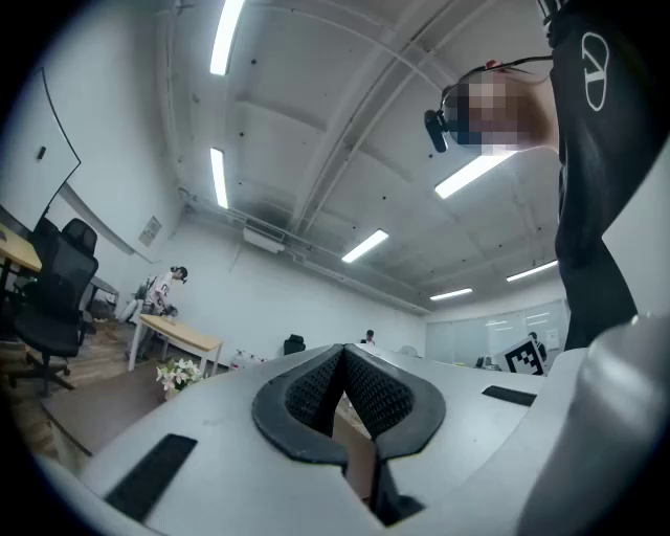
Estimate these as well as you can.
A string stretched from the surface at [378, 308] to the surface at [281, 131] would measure four hundred ninety-two centimetres.
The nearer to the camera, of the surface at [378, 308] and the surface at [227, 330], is the surface at [227, 330].
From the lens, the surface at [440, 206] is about two hundred sixty-one centimetres away.
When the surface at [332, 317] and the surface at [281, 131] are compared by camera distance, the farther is the surface at [332, 317].
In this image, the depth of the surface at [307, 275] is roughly four hundred seventeen centimetres.
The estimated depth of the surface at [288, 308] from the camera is three hundred sixty-six centimetres.
